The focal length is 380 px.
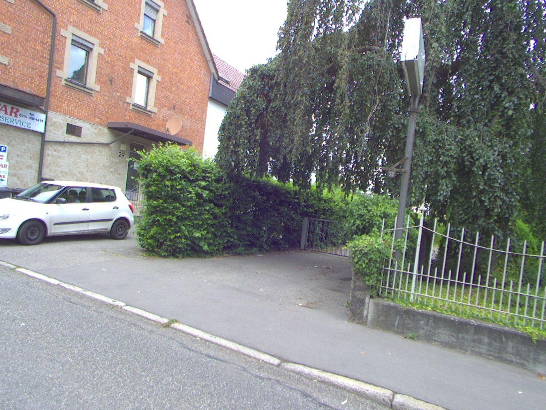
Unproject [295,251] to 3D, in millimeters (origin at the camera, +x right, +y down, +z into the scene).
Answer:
(783, 1609, 13597)

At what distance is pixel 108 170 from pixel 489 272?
13551mm

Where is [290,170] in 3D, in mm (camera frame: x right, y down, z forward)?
(559, -1085, 12694)

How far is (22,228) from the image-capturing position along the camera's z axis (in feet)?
27.3

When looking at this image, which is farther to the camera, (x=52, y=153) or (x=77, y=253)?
(x=52, y=153)

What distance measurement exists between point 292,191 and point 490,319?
363 inches

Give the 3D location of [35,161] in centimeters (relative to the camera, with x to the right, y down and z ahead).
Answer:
(-807, -141, 1267)

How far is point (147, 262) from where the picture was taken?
8.05 metres

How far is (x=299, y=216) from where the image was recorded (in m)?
13.9

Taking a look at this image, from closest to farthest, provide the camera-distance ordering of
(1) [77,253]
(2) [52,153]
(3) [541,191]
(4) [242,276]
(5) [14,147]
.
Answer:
(4) [242,276]
(1) [77,253]
(3) [541,191]
(5) [14,147]
(2) [52,153]

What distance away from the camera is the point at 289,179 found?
12.7 m

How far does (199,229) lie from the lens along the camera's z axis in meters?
9.37

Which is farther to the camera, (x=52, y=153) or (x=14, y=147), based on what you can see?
(x=52, y=153)

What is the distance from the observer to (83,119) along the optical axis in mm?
14138

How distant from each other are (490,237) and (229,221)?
6.14 m

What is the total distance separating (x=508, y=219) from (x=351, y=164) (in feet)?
18.8

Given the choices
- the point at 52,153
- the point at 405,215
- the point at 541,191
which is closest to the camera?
the point at 405,215

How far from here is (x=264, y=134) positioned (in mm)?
10817

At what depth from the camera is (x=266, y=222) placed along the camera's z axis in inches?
475

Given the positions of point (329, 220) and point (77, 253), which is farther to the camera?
point (329, 220)

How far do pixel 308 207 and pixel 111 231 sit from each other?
7.27 meters

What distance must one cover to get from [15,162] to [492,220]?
13.6 m

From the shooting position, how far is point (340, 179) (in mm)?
14063
